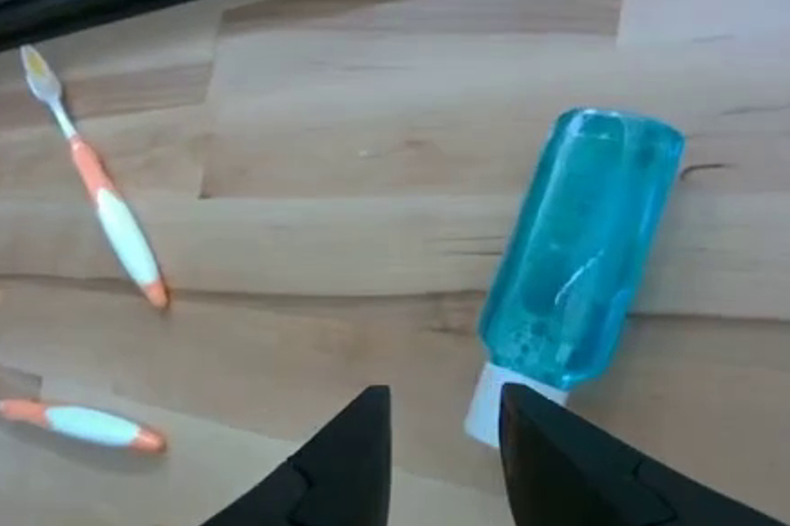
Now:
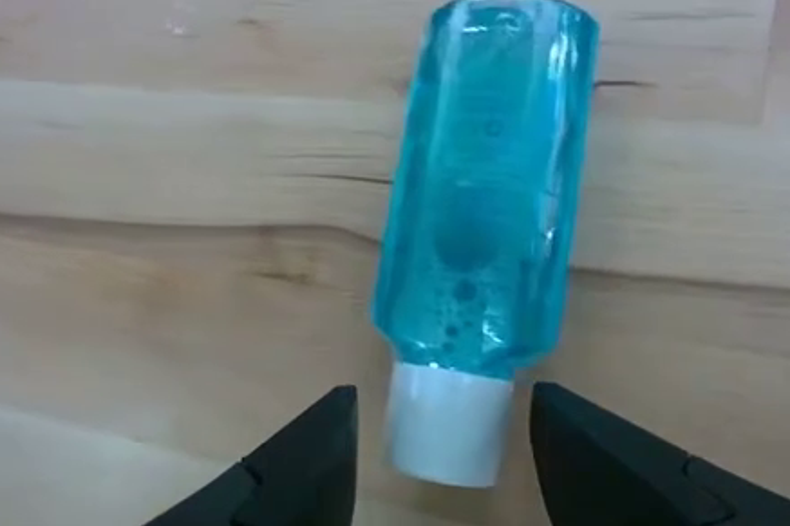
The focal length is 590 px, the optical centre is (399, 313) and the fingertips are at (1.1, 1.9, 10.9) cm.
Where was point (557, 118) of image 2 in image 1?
[634, 199]
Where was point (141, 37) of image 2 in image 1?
[337, 160]
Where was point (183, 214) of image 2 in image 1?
[372, 287]
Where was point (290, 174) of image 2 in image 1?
[447, 253]
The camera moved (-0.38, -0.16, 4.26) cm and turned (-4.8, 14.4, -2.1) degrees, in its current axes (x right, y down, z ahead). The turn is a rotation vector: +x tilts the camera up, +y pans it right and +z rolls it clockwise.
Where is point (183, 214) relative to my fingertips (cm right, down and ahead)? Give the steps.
Match in image 1: (372, 287)
Lens distortion: small
Without the rotation = (372, 287) rotated by (4.8, -14.4, 2.1) degrees = (220, 231)
Parallax in x = 220 - 183 = 37 px
Pixels from centre = 220 - 399 = -179 px
Depth = (focal length * move right - pixels from centre * move ahead) / parallax = (590 * (-0.38) - (-179) * 4.26) / 37 = (-224.2 - (-762.54)) / 37 = 538.34 / 37 = 14.5 cm
Right of the camera = (x - centre x) * depth / focal length = (183 - 399) * 14.5 / 590 = -5.3 cm
Down from the camera = (y - centre y) * depth / focal length = (214 - 313) * 14.5 / 590 = -2.4 cm
From the fingertips = (right, down, depth) - fingertips = (-5.3, -2.4, 14.5) - (1.1, 1.9, 10.9) = (-6.4, -4.3, 3.6) cm
Is that point where the fingertips would close? no
